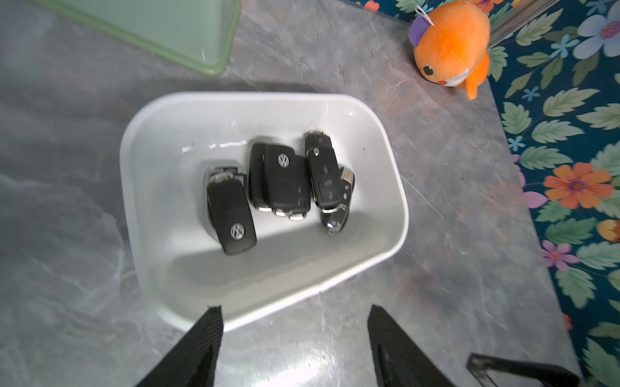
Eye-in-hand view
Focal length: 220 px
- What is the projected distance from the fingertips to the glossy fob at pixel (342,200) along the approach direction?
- 160 mm.
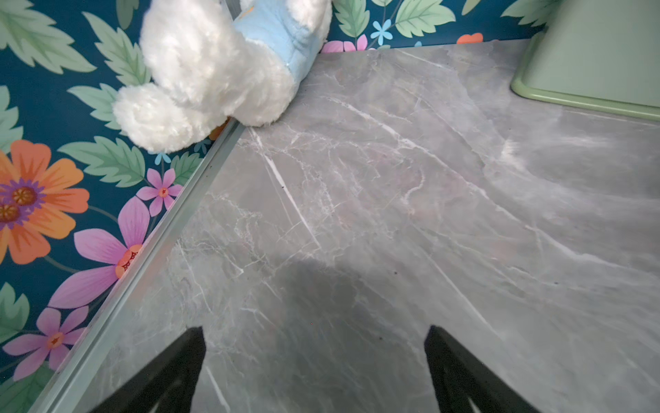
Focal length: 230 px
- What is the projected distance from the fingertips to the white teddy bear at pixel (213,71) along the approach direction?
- 182 mm.
